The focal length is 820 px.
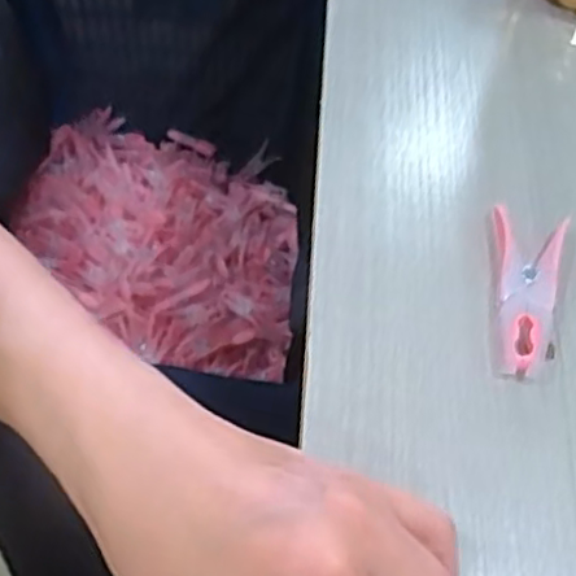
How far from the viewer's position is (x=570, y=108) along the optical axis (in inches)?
16.00

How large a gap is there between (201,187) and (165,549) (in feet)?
3.055

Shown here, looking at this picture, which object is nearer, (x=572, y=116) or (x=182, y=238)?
(x=572, y=116)

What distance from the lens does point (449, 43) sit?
0.424 m

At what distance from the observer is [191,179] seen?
1.146 meters

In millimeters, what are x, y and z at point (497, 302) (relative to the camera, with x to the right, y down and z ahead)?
(87, 6, 339)

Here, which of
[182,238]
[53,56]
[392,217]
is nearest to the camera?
[392,217]

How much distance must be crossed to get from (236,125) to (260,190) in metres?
0.131

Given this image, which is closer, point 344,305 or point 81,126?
point 344,305

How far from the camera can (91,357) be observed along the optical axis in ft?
0.925

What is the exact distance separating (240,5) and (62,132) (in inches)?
13.34

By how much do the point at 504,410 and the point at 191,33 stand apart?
0.947 m

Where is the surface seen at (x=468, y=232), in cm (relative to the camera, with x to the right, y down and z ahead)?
(8.3, -2.6, 37.1)

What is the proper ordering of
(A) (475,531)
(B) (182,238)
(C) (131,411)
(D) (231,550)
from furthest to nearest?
1. (B) (182,238)
2. (A) (475,531)
3. (C) (131,411)
4. (D) (231,550)

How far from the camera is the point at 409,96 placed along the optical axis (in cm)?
39.9

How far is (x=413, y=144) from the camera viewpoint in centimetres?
39.3

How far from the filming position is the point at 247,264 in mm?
1101

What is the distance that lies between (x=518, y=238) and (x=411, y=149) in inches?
2.73

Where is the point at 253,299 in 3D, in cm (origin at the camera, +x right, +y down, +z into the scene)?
(-4.4, 1.3, 106.5)

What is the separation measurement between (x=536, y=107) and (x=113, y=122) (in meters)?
0.916

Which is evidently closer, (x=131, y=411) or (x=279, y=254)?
(x=131, y=411)

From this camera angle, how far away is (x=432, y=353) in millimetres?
338

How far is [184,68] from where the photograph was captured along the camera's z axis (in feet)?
3.932
